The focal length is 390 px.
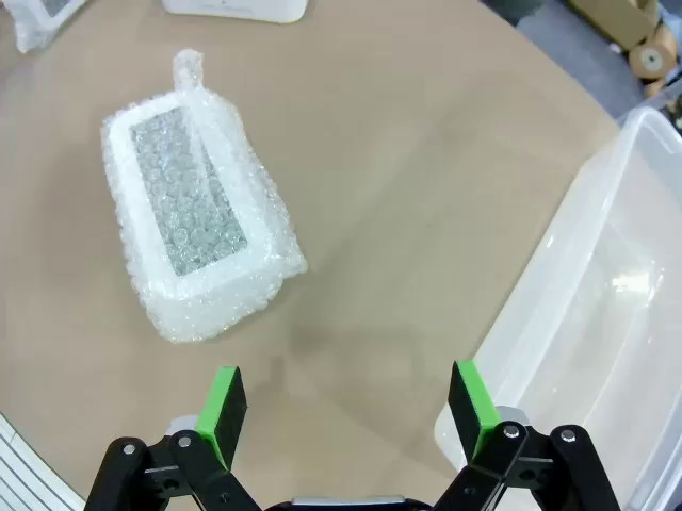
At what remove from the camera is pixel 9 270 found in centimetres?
23.0

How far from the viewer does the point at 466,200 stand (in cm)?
29.4

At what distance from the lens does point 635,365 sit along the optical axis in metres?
0.28

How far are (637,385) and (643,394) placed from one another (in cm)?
1.1

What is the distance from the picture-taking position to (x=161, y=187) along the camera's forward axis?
199 millimetres

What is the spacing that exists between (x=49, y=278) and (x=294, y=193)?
0.20m

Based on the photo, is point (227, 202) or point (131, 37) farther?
point (131, 37)

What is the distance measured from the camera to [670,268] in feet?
0.96

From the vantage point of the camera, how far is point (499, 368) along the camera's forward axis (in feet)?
0.72

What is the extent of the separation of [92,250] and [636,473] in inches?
18.14

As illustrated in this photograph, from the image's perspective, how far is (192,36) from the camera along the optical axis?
10.99 inches

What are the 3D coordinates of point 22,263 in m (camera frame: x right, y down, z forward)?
(-0.250, -0.001, 0.233)

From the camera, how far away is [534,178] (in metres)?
0.31

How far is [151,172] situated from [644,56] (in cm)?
239.9

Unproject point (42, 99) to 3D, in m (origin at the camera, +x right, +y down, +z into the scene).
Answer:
(-0.267, -0.148, 0.251)

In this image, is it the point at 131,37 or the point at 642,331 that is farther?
the point at 642,331

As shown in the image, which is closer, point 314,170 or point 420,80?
point 314,170

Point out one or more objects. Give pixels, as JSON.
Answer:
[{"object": "clear plastic tub", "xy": [596, 297]}]
